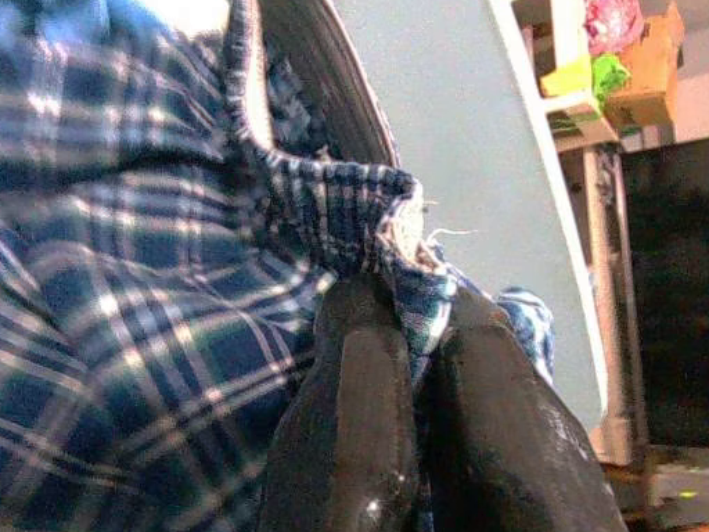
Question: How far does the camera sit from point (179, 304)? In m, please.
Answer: Around 0.101m

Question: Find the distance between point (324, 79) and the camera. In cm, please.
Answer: Around 15.7cm

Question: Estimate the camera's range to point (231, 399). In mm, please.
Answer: Around 90mm

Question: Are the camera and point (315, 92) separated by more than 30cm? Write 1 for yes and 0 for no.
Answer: 0

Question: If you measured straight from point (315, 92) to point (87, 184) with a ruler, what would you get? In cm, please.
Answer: Around 6.7cm

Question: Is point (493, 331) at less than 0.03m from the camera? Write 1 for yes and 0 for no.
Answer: 0

